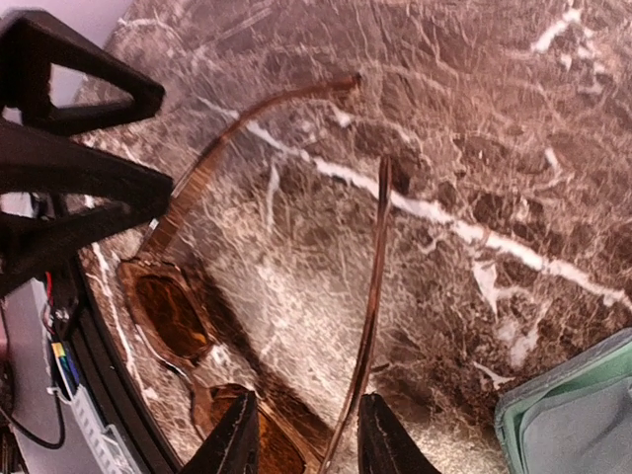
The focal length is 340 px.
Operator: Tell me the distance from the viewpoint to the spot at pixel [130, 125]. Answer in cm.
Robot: 24.5 centimeters.
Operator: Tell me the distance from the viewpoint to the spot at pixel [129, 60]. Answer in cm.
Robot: 27.1 centimeters.
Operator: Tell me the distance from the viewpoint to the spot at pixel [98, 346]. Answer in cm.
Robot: 23.3 centimeters.
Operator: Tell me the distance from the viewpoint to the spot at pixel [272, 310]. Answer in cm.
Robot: 15.8 centimeters.
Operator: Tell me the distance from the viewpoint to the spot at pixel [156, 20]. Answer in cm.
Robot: 26.2 centimeters.
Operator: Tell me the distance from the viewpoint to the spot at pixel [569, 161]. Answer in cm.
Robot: 10.2 centimeters.
